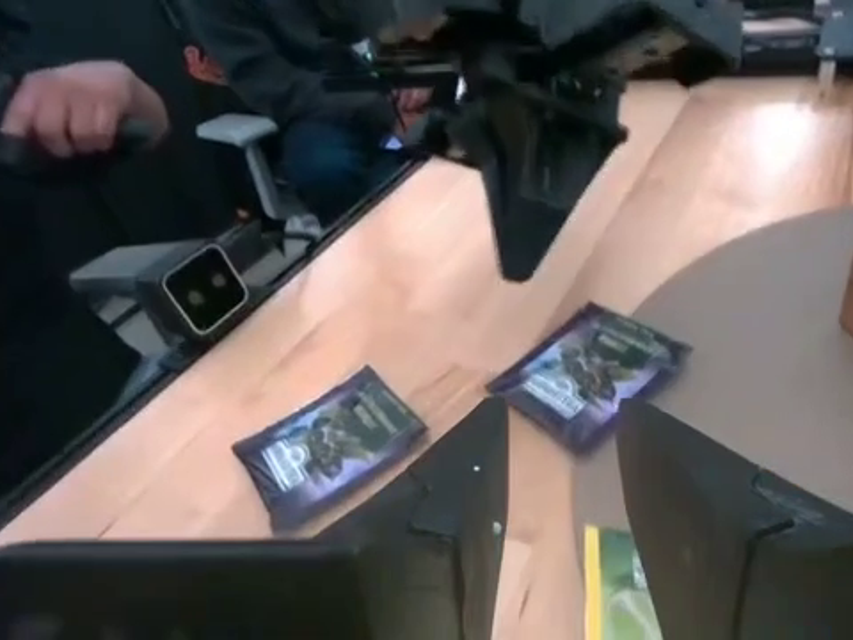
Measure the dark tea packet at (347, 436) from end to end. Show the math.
True size: about 7.4 cm
Opposite edges: (258, 490), (405, 403)
Apparent size = sqrt((405 - 258)^2 + (490 - 403)^2) = 171 px
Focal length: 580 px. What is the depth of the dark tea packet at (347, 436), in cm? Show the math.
Depth = focal length * true size / apparent size = 580 * 7.4 / 171 = 25.1 cm
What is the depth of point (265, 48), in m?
1.231
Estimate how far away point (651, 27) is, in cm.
19.3
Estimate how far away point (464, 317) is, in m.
0.329
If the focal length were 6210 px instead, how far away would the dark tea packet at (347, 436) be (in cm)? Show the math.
Depth = focal length * true size / apparent size = 6210 * 7.4 / 171 = 268.7 cm
